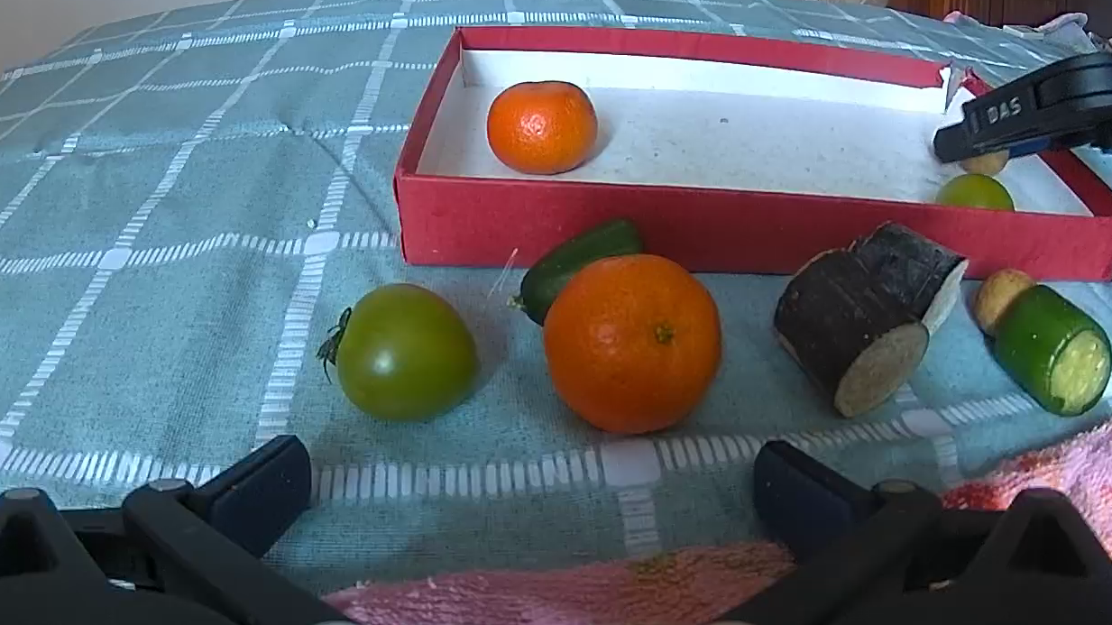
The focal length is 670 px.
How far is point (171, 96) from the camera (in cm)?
36.7
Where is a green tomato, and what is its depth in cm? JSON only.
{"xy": [406, 351], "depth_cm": 15.1}
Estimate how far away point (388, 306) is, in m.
0.16
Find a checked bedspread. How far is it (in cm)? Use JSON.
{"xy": [102, 182], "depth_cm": 27.4}
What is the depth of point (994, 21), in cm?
103.1
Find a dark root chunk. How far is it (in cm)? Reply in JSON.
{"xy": [868, 313], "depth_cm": 15.6}
